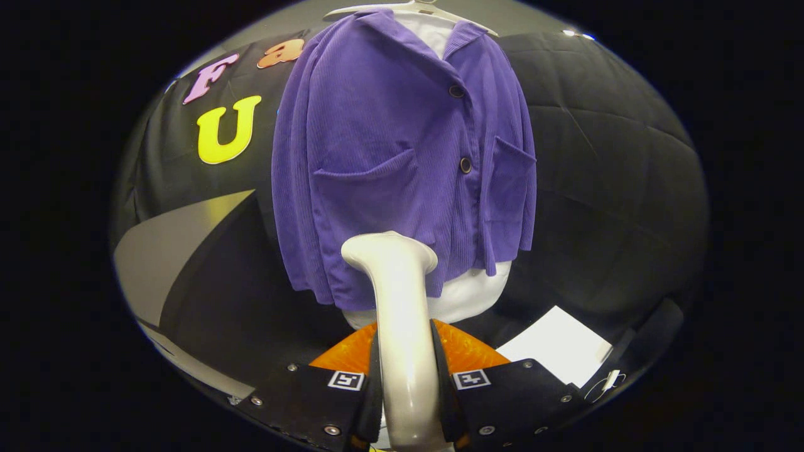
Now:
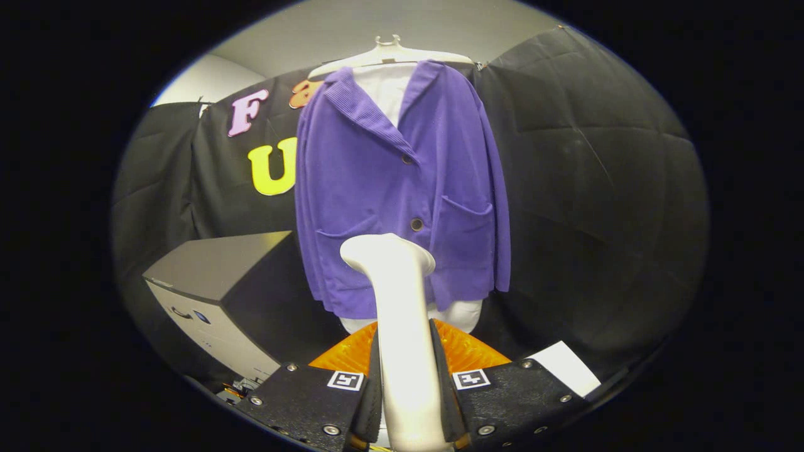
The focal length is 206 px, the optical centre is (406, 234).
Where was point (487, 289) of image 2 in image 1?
[517, 248]
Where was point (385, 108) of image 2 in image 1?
[428, 44]
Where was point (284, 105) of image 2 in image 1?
[252, 66]
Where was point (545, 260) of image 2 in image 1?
hidden
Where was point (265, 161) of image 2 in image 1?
[215, 124]
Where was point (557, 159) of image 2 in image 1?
[542, 133]
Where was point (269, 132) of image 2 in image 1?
[227, 94]
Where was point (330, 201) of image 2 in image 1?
[345, 127]
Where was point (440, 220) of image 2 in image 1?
[493, 161]
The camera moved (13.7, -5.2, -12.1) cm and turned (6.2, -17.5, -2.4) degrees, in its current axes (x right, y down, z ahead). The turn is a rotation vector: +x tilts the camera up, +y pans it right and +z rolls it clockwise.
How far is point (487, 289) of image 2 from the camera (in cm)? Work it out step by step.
Same point in image 1: (517, 248)
Lens distortion: too large to triangulate
Depth by eye ≈ 39.4 cm
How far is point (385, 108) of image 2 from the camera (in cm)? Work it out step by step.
Same point in image 1: (428, 44)
Lens distortion: too large to triangulate
Depth by eye ≈ 30.7 cm
